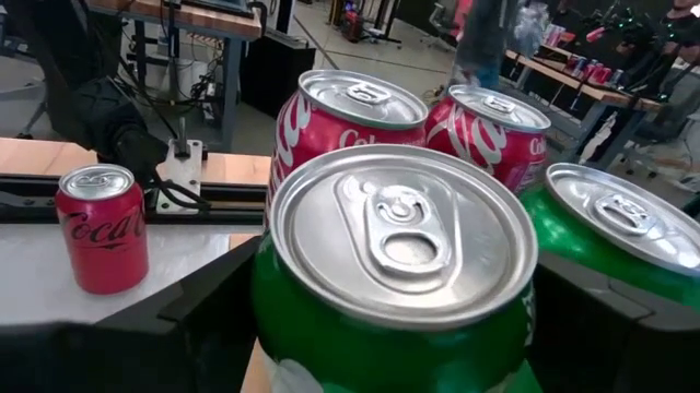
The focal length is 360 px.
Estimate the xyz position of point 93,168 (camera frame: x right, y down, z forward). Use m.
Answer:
(-0.231, -0.025, 0.320)

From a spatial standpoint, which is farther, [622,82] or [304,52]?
[622,82]

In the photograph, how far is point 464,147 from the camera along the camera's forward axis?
16.8 centimetres

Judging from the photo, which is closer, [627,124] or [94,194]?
[94,194]

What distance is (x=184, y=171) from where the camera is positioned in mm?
522

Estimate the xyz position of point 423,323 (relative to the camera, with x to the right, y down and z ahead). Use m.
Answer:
(0.013, 0.022, 0.061)

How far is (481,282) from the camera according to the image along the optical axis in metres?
0.069

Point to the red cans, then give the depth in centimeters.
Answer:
(350,120), 12.5 centimeters

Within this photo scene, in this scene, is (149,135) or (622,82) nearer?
(149,135)

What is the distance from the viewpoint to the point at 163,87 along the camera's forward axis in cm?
246.9

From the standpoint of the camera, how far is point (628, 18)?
8.883 feet

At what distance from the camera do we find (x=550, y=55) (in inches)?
117.64

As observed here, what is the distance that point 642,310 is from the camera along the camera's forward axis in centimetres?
6.3

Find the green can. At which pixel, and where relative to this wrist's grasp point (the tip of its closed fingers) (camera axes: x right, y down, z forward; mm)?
(399, 285), offset (-1, -2, -43)

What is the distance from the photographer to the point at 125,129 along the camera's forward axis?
36.2 cm

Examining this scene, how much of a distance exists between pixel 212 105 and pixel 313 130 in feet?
7.552

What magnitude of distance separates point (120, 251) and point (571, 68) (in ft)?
11.376

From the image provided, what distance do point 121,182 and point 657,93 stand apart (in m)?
3.700

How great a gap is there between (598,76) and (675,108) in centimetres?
109.7
